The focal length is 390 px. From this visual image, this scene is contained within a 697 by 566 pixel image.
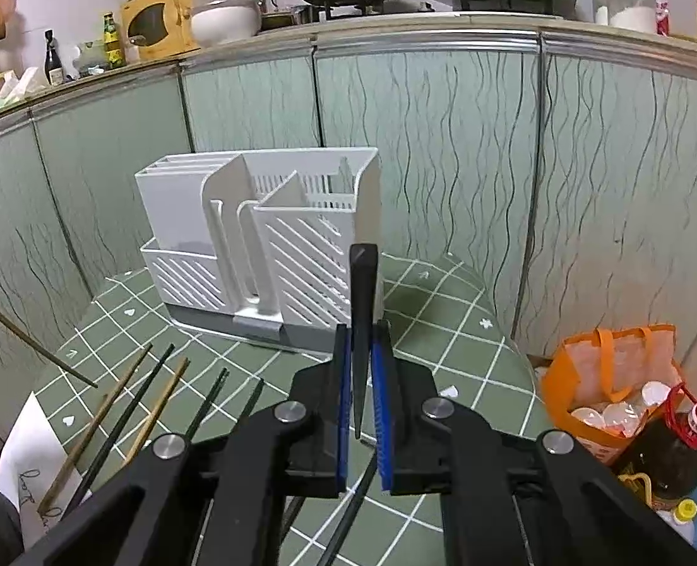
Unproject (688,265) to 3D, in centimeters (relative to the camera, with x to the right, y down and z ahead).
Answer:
(62.4, -1.1, 51.1)

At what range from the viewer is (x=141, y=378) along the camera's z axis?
35.9cm

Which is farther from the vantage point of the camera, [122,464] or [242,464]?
[122,464]

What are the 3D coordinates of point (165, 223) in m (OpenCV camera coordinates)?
(-0.186, -0.057, 0.362)

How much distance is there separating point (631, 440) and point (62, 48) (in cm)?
183.7

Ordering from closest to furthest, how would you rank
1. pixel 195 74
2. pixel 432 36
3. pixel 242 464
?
pixel 242 464, pixel 432 36, pixel 195 74

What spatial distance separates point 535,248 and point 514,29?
39.6 centimetres

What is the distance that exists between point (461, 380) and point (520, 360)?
0.065 meters

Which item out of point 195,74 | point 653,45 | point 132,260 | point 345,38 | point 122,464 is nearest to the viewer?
point 122,464

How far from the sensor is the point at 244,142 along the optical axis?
0.893 m

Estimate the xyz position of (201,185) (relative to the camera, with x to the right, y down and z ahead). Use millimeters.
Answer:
(-124, -79, 302)

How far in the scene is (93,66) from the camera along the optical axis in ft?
3.288

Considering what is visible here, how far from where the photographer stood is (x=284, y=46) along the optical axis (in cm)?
69.6

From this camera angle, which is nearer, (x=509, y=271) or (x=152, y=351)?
(x=152, y=351)

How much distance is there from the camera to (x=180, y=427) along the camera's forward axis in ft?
1.016

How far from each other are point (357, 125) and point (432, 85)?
0.582 ft

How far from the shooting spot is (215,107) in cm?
87.6

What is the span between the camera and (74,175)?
70.7 cm

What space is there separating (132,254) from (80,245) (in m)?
0.165

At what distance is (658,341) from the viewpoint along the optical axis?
1.730 ft

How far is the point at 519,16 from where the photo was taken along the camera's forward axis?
1.602 ft

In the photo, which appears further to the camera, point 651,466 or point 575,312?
point 575,312

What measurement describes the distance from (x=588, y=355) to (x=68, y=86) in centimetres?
116.4
